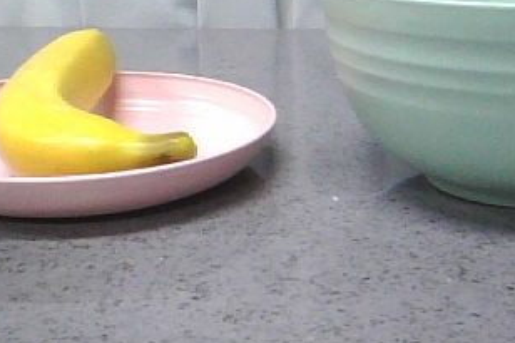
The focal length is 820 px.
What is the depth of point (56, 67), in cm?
42.8
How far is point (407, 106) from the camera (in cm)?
33.5
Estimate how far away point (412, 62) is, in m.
0.322
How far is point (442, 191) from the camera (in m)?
0.393
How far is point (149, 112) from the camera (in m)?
0.503
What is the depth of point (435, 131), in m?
0.334
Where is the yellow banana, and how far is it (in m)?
(44, 121), 0.358 m
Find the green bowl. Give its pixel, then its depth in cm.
(495, 81), 30.8 cm
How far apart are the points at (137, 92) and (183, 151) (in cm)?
17.6
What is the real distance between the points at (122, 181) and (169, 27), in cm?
54.1
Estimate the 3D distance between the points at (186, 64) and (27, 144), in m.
0.518
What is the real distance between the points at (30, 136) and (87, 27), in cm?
52.6
